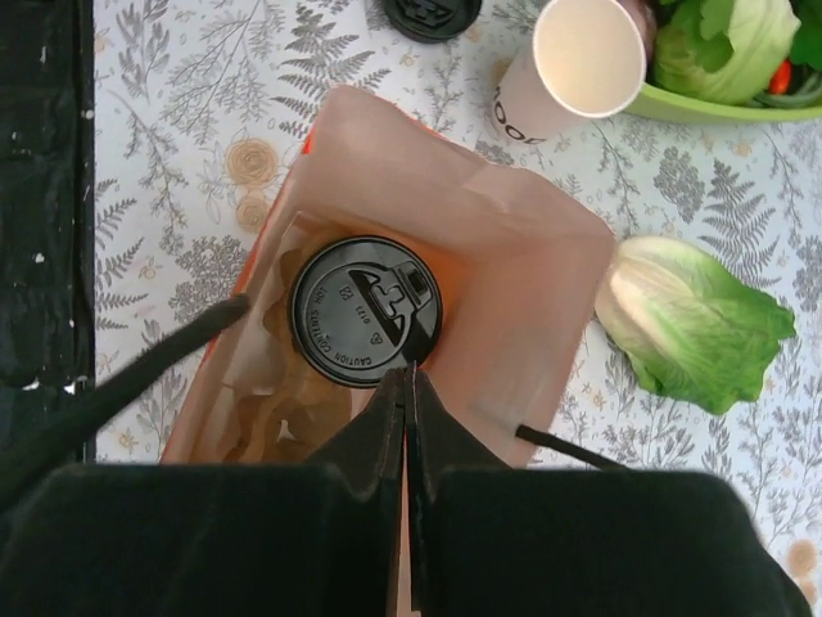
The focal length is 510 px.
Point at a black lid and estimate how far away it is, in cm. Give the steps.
Position in the image: (424, 19)
Opposite edges: (389, 21), (473, 21)
Size in the image = 473 - 389 = 84 px
Actual size ~ 7.1 cm
Depth = focal length * actual size / size in the image = 510 * 7.1 / 84 = 43.1 cm
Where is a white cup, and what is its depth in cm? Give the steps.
Position in the image: (578, 73)
Opposite edges: (524, 48), (625, 107)
Size in the image = sqrt((625 - 524)**2 + (107 - 48)**2) = 117 px
Actual size ~ 8.3 cm
Depth = focal length * actual size / size in the image = 510 * 8.3 / 117 = 36.2 cm
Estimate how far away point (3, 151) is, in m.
0.361
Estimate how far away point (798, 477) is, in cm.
53.1
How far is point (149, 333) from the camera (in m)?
0.384
